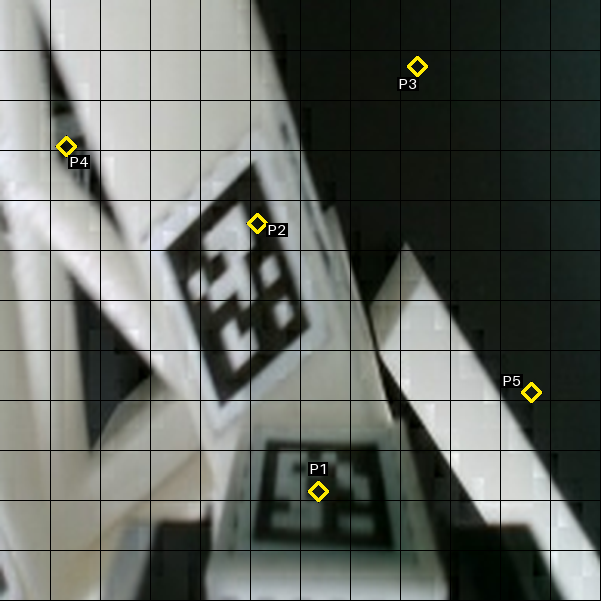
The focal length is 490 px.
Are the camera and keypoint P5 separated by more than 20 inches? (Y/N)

N

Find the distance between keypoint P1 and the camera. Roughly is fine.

3 inches

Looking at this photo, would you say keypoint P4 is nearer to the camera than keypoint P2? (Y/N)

N

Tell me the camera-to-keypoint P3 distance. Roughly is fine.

7 inches

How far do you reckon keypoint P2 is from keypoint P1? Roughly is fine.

1 inch

